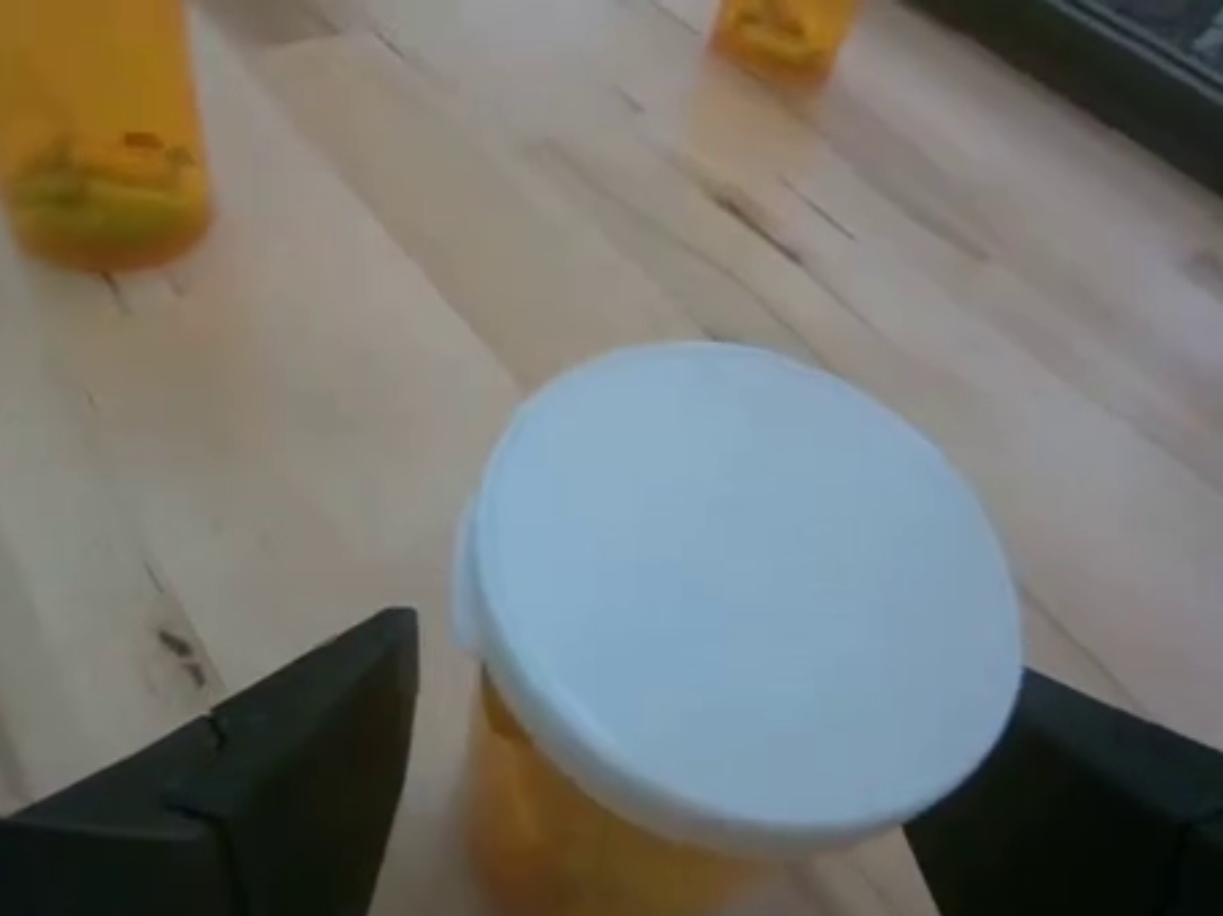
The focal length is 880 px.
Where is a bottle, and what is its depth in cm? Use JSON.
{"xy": [71, 68], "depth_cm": 13.8}
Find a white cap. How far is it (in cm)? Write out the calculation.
Pixel: (742, 607)
Endpoints: (475, 496), (1008, 709)
Apparent span = sqrt((1008 - 475)^2 + (709 - 496)^2) = 574 px
Physical span ≈ 4.2 cm
Depth = focal length * physical span / apparent span = 880 * 4.2 / 574 = 6.4 cm
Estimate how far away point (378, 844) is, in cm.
9.1
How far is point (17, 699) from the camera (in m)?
0.12
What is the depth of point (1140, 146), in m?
0.26
